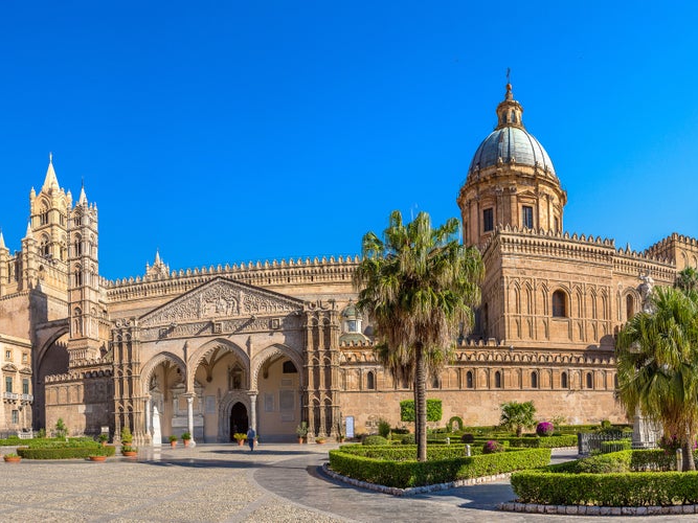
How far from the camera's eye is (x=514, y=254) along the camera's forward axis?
58.0 meters

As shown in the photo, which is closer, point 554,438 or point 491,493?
point 491,493

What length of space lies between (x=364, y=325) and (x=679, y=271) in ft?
96.8

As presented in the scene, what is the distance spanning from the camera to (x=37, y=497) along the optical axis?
70.4 feet

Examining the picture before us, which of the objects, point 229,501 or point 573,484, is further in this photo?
point 229,501

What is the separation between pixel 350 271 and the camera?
66.7 meters

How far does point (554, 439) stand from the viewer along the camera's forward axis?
35371 millimetres

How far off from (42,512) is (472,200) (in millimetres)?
55016

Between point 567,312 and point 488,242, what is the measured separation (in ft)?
29.2

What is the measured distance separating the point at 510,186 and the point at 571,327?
14672 mm

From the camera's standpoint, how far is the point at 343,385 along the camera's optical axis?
5055 centimetres

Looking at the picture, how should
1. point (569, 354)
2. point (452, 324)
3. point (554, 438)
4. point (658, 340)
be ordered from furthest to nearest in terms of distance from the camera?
point (569, 354)
point (554, 438)
point (452, 324)
point (658, 340)

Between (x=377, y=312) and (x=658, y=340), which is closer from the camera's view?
(x=658, y=340)

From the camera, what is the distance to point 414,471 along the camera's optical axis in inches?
800

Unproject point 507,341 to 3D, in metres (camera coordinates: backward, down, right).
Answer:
(-55.96, 6.10, 12.04)

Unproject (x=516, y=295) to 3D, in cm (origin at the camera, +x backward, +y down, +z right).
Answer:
(-5755, 267, 1313)

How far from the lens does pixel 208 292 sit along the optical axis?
5329 centimetres

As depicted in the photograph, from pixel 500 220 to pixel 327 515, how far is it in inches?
2054

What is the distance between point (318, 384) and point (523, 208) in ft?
92.9

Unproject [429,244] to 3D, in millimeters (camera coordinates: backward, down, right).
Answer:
(-26425, -619, 2891)

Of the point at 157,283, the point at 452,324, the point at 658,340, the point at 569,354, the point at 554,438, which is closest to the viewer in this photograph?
the point at 658,340

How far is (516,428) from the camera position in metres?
41.1

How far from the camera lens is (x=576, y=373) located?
5320cm
